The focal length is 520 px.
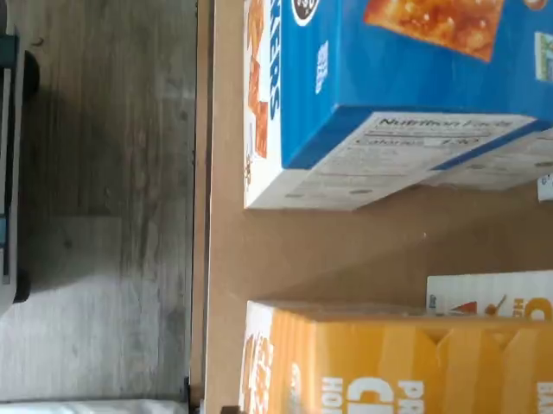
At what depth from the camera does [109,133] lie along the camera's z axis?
40.61 inches

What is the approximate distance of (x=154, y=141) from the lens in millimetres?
1046

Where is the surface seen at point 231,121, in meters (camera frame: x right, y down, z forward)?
(-0.035, -0.063, 0.341)

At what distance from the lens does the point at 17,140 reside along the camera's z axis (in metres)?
0.757

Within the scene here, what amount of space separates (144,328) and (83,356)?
118 millimetres

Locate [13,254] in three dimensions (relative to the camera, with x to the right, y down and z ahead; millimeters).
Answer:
(-376, 53, 729)

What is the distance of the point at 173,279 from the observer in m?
1.017

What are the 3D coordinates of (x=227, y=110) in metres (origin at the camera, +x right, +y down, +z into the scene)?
(-0.037, -0.069, 0.342)

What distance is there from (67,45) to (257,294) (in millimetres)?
906

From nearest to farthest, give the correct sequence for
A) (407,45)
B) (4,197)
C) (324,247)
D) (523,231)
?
(407,45) → (324,247) → (523,231) → (4,197)

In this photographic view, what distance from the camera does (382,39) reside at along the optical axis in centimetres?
13.1

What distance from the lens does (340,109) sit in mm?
135

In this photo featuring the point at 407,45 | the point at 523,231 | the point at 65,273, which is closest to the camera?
the point at 407,45

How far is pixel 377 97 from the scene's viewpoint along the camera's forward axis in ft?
0.427

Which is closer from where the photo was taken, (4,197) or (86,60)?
(4,197)

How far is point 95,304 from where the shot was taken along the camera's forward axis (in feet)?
3.222

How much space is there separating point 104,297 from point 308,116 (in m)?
0.912

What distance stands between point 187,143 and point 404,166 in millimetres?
897

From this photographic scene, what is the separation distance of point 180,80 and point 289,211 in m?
0.812

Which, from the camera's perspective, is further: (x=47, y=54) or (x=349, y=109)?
(x=47, y=54)

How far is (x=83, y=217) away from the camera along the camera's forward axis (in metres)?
1.000

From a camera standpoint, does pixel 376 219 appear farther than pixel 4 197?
No

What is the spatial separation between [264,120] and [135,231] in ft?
2.695
